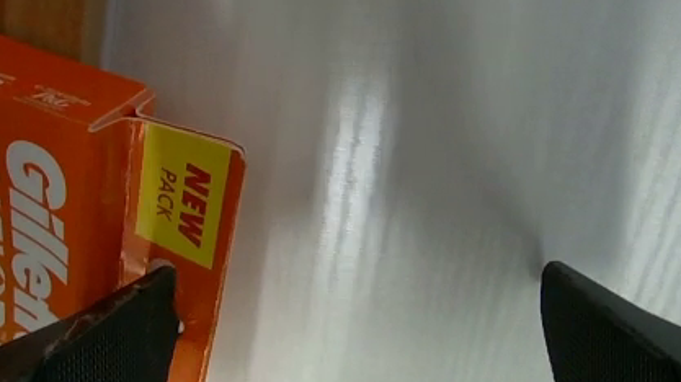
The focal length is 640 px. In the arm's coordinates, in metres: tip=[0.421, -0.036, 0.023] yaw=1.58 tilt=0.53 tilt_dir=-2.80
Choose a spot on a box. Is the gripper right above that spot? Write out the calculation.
Box: at (5, 180)
Going straight down, the gripper lands at: (364, 256)
Gap right in the image ≈ -0.064 m
Gap up in the image ≈ 0.030 m
Image right, in the arm's axes = (cos(yaw), sin(yaw)) = (cos(1.58), sin(1.58)) = (-0.009, 1.000)
Image up, in the arm's axes = (-sin(yaw), cos(yaw)) = (-1.000, -0.009)
Move = gap right × image right + gap up × image up = -0.064 × (-0.009, 1.000) + 0.030 × (-1.000, -0.009) = (-0.029, -0.064) m
Target = tip + move = (0.421, -0.036) + (-0.029, -0.064) = (0.392, -0.100) m
Length of the move = √((-0.029)² + (-0.064)²) = 0.070 m
Lined up (within 0.02 m)? 0.070 ≥ 0.02, so no
